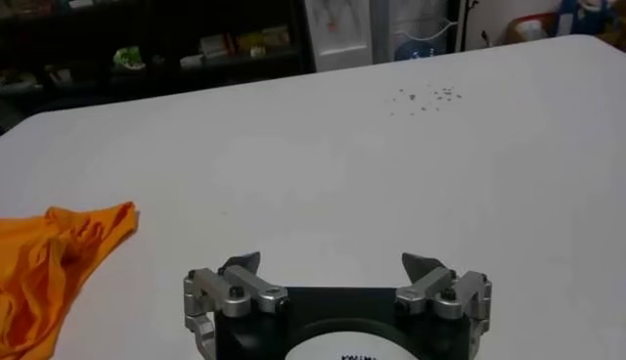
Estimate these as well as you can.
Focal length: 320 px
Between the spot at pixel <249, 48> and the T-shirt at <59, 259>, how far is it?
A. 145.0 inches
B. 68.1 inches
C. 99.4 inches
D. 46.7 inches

B. 68.1 inches

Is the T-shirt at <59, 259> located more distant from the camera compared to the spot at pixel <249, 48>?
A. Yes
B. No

B. No

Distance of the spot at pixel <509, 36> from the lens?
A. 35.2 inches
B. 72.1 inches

B. 72.1 inches

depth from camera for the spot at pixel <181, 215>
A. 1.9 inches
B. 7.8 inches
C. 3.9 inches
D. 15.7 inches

D. 15.7 inches

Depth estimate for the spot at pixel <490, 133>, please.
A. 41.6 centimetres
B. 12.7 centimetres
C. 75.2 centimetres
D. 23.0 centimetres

A. 41.6 centimetres

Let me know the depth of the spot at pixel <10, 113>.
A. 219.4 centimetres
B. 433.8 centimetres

A. 219.4 centimetres

